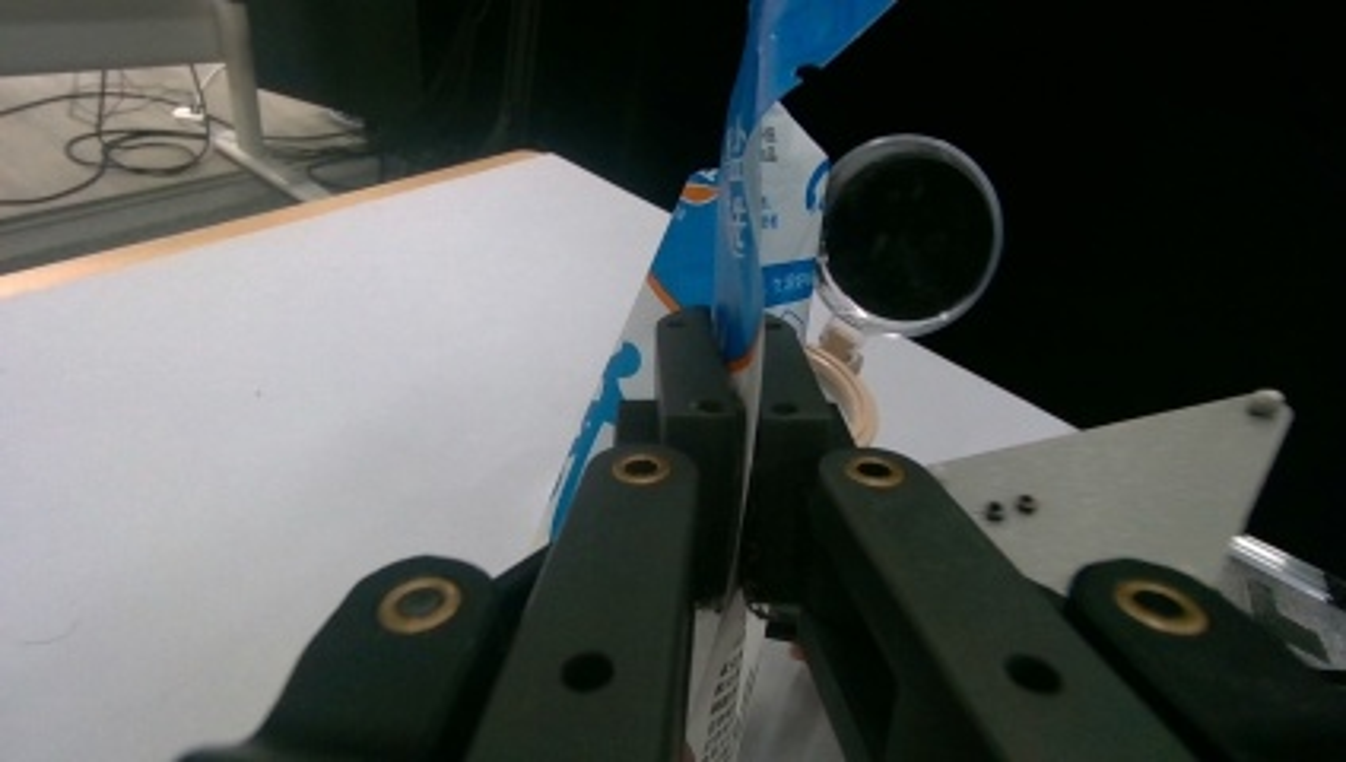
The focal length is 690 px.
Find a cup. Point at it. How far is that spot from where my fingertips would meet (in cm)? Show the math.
Where the fingertips would meet: at (703, 350), depth ~ 10.8 cm
Cup: at (909, 233), depth ~ 28.7 cm
Ahead = object depth - fingertip depth = 28.7 - 10.8 = 17.9 cm
Right of the fingertips ~ 9.4 cm
Down from the fingertips ~ -5.7 cm
Total distance = sqrt(ahead**2 + right**2 + down**2) = sqrt(17.9**2 + 9.4**2 + (-5.7)**2) = 21.0 cm
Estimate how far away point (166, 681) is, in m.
0.222
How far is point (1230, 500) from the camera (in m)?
0.147
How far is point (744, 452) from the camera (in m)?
0.088
